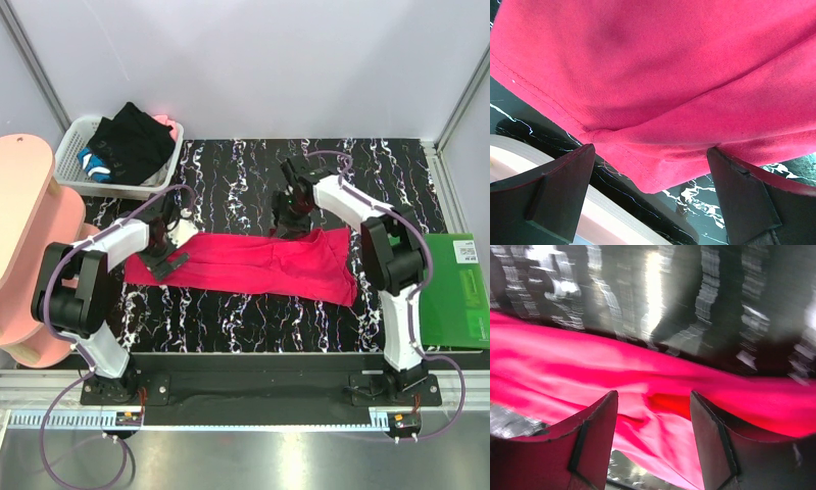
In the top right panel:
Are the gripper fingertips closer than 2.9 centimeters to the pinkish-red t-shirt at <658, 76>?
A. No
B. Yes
A
